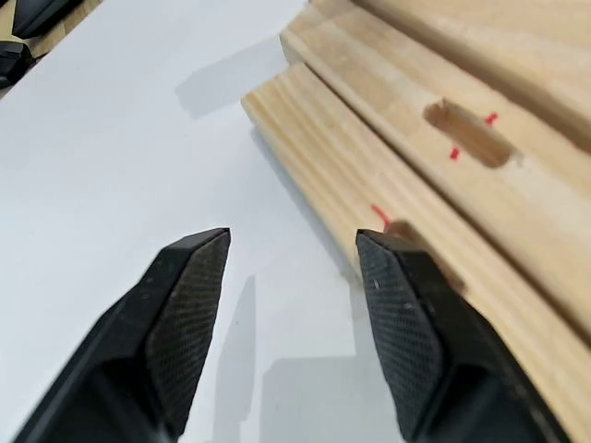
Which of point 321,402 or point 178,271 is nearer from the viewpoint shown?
point 178,271

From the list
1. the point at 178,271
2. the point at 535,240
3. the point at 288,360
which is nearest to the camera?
the point at 178,271

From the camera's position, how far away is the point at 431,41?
131 millimetres

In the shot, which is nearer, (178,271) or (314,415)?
(178,271)

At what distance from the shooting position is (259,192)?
15.5 centimetres

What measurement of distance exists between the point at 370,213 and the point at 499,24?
0.310 ft

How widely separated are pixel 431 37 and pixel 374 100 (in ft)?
0.13

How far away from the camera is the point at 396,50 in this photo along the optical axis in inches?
5.30

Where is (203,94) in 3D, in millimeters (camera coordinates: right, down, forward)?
(-64, -95, 200)

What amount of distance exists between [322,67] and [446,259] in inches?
4.53

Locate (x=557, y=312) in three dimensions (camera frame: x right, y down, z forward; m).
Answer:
(0.081, 0.026, 0.085)

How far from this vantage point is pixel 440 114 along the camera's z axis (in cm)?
11.6

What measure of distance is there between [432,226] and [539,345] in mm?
46

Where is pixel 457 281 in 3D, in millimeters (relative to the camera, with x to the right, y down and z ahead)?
(55, 18, 95)

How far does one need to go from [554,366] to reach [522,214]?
4.7 centimetres

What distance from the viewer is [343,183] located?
121mm

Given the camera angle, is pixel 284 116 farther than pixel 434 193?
Yes

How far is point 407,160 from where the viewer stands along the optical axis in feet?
0.39

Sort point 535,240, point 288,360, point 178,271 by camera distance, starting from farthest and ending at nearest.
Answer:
point 288,360, point 535,240, point 178,271

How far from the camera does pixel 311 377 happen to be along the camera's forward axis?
11.5 cm

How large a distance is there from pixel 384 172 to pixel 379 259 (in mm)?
51

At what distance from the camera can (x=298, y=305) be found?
4.98 inches

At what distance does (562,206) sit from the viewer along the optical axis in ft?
0.30
